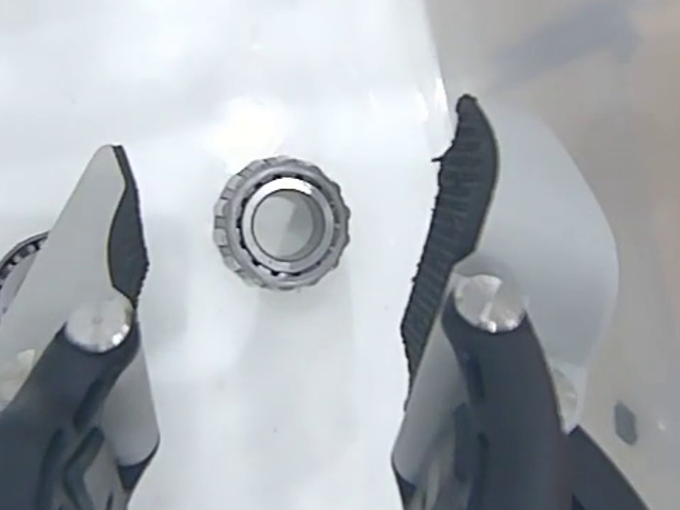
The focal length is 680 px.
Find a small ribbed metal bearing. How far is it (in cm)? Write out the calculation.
Position in the image: (280, 223)
Edges: (213, 224), (348, 224)
Size in pixels = 348 - 213 = 135 px
Physical size ≈ 3.7 cm
Depth = focal length · physical size / size in pixels = 680 · 3.7 / 135 = 18.6 cm
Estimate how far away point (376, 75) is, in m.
0.204
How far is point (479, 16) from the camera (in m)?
0.184
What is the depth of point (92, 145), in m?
0.195
